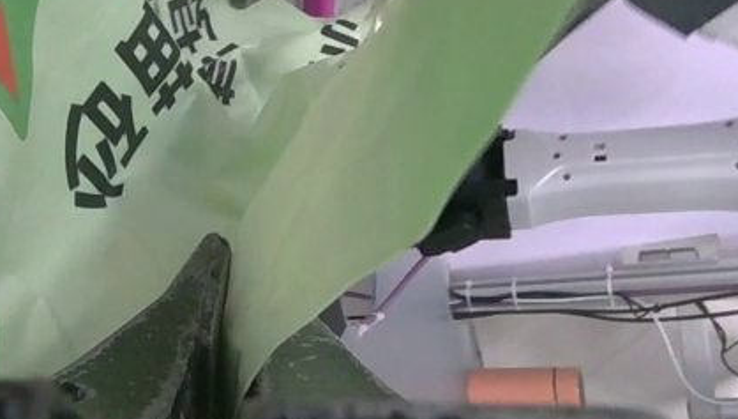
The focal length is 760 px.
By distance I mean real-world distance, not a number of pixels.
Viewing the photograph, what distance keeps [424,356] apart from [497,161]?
1.072 feet

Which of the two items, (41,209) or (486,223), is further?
(486,223)

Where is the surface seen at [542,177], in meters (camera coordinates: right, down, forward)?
(0.122, -0.024, 0.563)

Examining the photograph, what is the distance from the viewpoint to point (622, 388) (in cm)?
102.5

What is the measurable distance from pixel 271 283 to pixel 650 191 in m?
0.493

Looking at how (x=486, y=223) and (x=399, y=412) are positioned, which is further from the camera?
(x=486, y=223)

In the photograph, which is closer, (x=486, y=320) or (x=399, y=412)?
(x=399, y=412)

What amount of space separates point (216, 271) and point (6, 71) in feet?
0.308

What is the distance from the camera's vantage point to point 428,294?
34.51 inches

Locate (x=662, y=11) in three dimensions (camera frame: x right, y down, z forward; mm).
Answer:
(146, -99, 394)

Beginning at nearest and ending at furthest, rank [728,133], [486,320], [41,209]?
1. [41,209]
2. [728,133]
3. [486,320]

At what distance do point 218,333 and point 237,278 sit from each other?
0.056 feet

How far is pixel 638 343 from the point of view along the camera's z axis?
98.2 centimetres

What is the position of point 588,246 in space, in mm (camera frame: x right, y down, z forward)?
(249, 41, 918)

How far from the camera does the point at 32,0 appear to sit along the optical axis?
177mm

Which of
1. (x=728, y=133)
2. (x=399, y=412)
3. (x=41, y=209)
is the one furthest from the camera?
(x=728, y=133)

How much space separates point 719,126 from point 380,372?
1.131 ft

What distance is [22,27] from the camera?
0.175 metres

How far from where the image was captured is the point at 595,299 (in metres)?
0.915

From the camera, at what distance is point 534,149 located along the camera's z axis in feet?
1.888

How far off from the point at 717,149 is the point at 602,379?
552mm

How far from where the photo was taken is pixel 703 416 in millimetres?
944

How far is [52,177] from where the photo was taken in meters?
0.181
